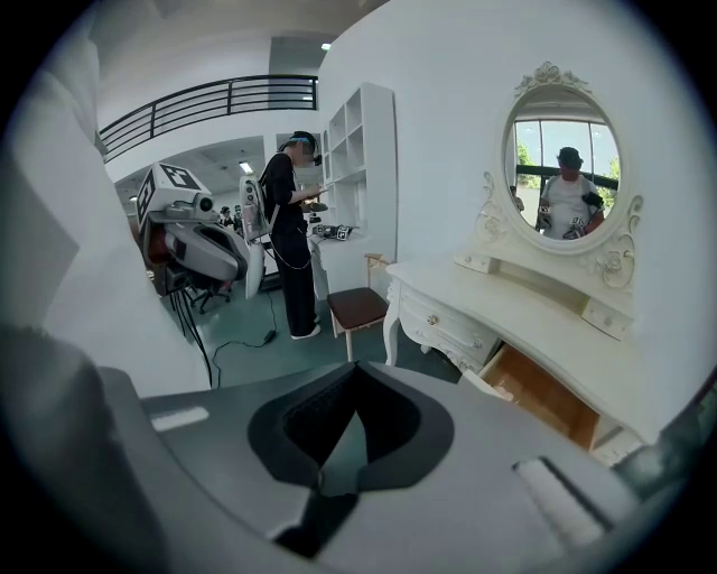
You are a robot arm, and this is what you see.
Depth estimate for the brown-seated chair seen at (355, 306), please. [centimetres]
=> Somewhere near 109.4cm.
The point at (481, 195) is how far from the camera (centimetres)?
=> Maybe 61.3cm.
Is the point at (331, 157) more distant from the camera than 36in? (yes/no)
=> Yes
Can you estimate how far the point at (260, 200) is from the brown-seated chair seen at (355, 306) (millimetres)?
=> Looks like 902mm.
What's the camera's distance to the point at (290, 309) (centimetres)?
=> Estimated at 124.4cm.
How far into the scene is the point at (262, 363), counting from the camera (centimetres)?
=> 115.2cm from the camera.
